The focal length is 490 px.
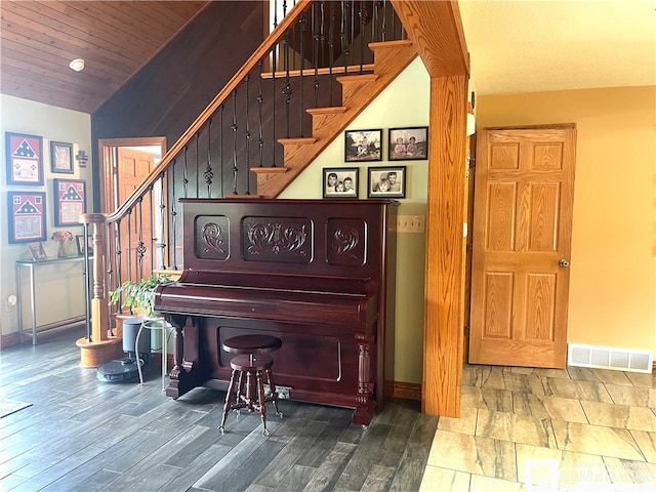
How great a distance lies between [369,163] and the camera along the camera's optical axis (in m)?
3.41

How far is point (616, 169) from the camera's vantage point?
411 cm

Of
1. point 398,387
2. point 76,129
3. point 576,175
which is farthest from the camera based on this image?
point 76,129

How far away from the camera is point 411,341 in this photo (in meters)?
3.41

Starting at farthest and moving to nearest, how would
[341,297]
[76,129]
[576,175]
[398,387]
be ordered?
[76,129]
[576,175]
[398,387]
[341,297]

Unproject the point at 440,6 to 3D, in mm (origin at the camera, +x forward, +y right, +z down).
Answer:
(1819, 420, -895)

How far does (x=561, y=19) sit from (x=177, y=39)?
386 cm

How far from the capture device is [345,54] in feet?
11.7

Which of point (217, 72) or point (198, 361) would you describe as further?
point (217, 72)

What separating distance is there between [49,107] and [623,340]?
5.87m

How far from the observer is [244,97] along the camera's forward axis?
4.47 metres

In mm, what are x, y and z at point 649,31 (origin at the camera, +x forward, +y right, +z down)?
(2850, 1881, -1257)

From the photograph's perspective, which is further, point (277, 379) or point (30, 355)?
point (30, 355)

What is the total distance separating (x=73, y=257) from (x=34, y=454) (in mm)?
2834

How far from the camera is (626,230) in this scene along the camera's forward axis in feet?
13.5

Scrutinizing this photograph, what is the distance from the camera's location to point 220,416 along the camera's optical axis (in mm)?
3078

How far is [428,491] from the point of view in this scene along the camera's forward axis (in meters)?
2.30

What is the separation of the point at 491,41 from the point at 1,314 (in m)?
4.74

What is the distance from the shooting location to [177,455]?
2584mm

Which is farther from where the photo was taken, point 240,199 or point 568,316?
point 568,316

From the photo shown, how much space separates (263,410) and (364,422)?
62cm

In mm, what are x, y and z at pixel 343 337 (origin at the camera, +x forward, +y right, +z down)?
(3133, 102, 591)

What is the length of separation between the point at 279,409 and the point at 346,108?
2086mm
